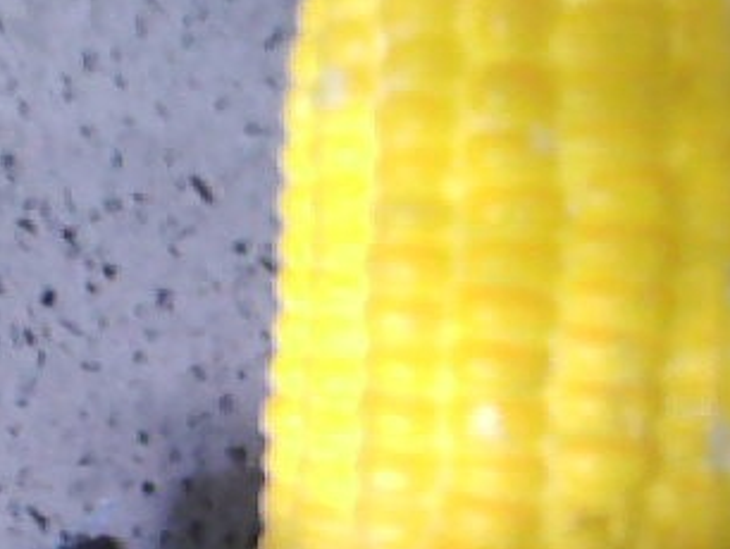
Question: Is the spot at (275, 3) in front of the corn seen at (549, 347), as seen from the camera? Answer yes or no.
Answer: No.

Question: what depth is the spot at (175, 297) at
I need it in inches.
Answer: The depth is 5 in.

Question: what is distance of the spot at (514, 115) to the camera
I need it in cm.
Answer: Depth: 9 cm.

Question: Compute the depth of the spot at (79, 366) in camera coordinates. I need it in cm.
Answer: The depth is 14 cm.

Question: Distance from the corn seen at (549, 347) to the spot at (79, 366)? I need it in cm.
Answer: Estimated: 7 cm.

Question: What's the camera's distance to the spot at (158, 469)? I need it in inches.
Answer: About 5 in.

